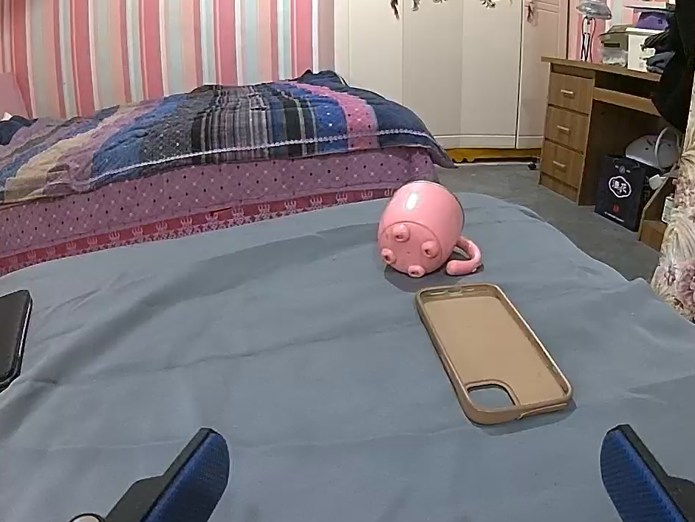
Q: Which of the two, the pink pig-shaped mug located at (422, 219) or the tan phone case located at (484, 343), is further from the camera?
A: pink pig-shaped mug
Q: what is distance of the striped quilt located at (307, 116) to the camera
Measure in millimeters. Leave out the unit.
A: 1199
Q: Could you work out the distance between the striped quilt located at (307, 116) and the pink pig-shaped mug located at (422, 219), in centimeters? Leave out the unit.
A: 96.4
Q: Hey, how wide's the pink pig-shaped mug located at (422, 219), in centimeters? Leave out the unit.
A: 8.0
